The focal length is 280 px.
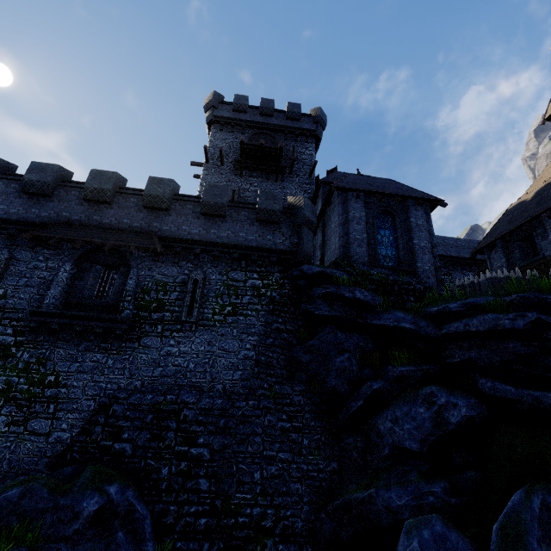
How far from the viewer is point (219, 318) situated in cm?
1341

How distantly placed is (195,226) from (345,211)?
8730 mm

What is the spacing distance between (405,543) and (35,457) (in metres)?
13.0

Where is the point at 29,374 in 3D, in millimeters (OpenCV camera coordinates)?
(-10386, 4165, 11641)

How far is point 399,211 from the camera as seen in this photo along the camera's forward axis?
668 inches

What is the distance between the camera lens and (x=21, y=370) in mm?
11656

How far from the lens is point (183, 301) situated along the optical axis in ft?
44.2

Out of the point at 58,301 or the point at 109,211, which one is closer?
the point at 58,301

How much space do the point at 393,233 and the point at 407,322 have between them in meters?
6.91

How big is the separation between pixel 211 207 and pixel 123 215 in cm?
457

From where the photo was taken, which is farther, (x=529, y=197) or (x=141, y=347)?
(x=529, y=197)

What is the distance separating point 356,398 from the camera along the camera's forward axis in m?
11.1

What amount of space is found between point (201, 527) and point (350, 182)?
60.1 feet

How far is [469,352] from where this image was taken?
10.1m

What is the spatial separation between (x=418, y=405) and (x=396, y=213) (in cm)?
1136

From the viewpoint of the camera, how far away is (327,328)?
12.9 metres

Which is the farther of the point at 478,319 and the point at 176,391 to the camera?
the point at 176,391

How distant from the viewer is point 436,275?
51.0 feet

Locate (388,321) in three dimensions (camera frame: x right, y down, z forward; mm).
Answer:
(4951, 2014, 12047)

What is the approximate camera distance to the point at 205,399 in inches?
462

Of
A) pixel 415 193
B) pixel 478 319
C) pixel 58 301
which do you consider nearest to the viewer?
pixel 478 319

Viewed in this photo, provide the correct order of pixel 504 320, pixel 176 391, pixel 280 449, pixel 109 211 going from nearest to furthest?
pixel 504 320 → pixel 280 449 → pixel 176 391 → pixel 109 211

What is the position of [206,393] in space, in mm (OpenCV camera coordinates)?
(-3007, 5136, 11953)
